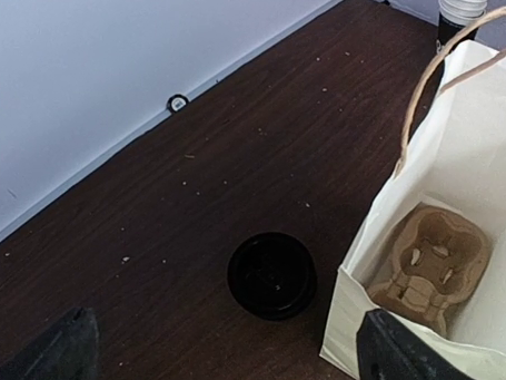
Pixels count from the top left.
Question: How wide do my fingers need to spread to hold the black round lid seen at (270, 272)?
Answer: Approx. 0.089 m

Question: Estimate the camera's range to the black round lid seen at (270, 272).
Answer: Approx. 0.378 m

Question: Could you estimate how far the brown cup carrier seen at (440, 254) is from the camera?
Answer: Approx. 0.386 m

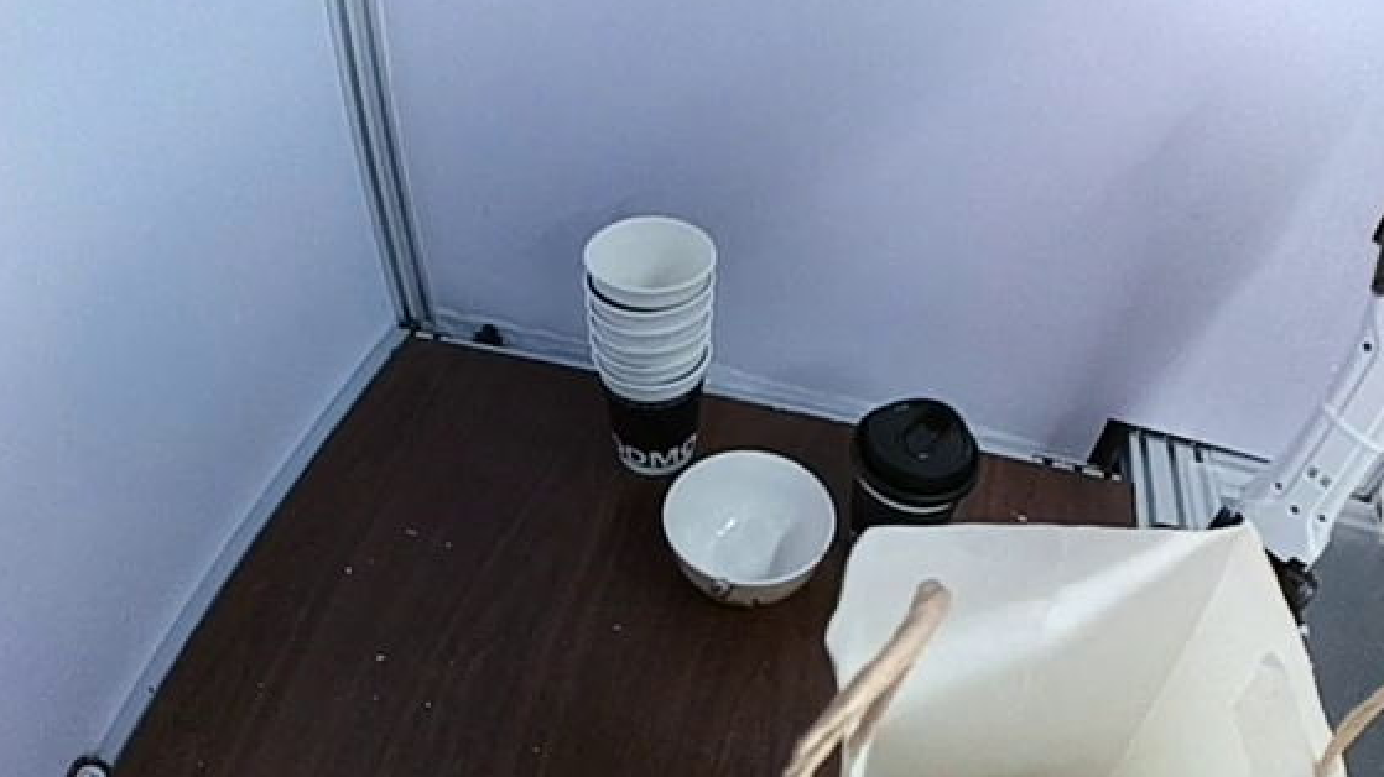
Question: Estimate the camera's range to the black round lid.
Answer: Approx. 0.542 m

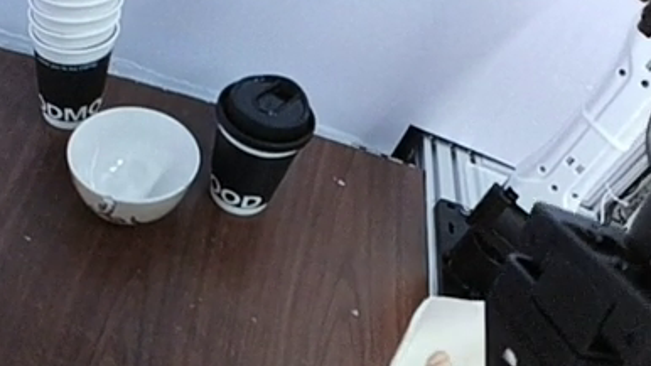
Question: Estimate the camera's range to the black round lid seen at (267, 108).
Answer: Approx. 0.470 m

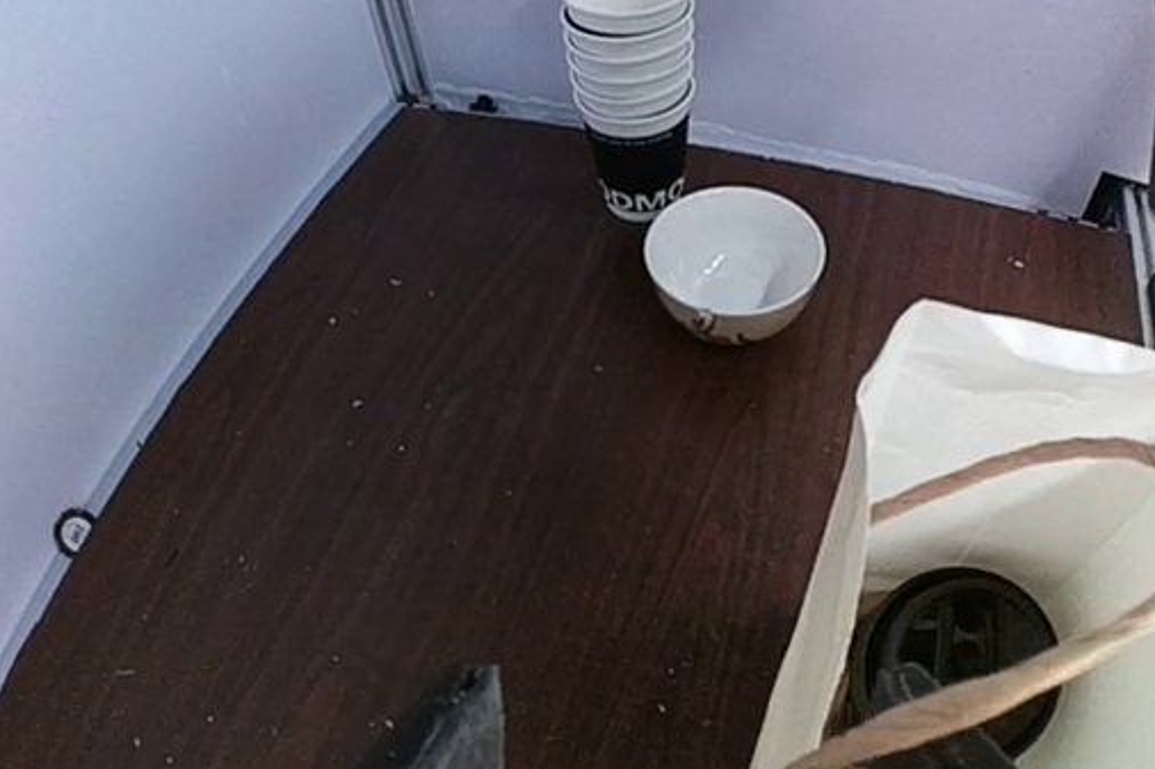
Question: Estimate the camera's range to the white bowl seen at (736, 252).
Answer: Approx. 0.540 m

